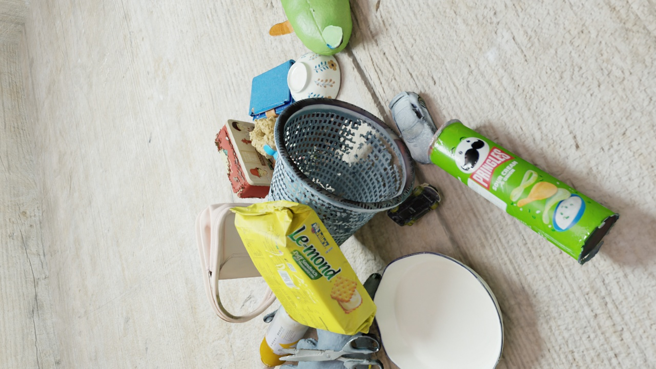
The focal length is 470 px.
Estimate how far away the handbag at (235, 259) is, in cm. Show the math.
Opposite edges: (216, 203), (247, 321)
Real size parallel to the image plane ≈ 23.5 cm
Size in pixels = sqrt((247 - 216)^2 + (321 - 203)^2) = 122 px
Depth = focal length * real size / size in pixels = 470 * 23.5 / 122 = 90.5 cm
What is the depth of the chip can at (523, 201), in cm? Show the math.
Opposite edges: (431, 141), (602, 242)
Real size parallel to the image plane ≈ 25.3 cm
Size in pixels = sqrt((602 - 431)^2 + (242 - 141)^2) = 199 px
Depth = focal length * real size / size in pixels = 470 * 25.3 / 199 = 59.8 cm
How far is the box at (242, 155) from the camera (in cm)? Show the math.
Opposite edges: (231, 119), (260, 198)
Real size parallel to the image plane ≈ 18.0 cm
Size in pixels = sqrt((260 - 231)^2 + (198 - 119)^2) = 84 px
Depth = focal length * real size / size in pixels = 470 * 18.0 / 84 = 100.7 cm
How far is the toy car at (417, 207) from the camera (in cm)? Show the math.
Opposite edges: (396, 223), (436, 188)
Real size parallel to the image plane ≈ 8.2 cm
Size in pixels = sqrt((436 - 396)^2 + (223 - 188)^2) = 53 px
Depth = focal length * real size / size in pixels = 470 * 8.2 / 53 = 72.7 cm
